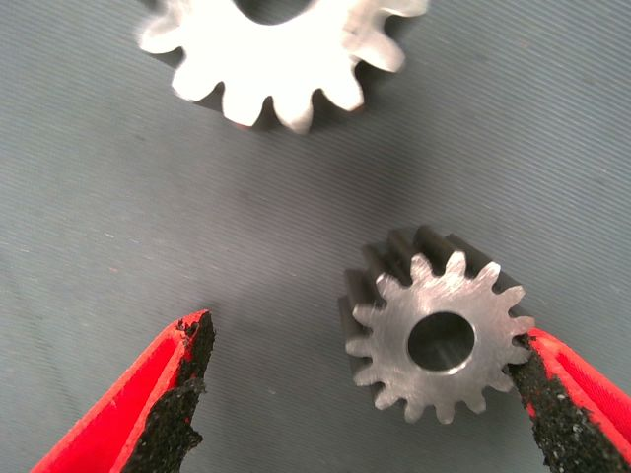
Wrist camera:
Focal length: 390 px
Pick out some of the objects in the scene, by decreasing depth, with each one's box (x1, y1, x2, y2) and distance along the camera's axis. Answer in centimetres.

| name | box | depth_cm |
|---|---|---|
| metal gear | [340, 227, 534, 424] | 8.0 |
| metal gear | [139, 0, 428, 132] | 6.6 |

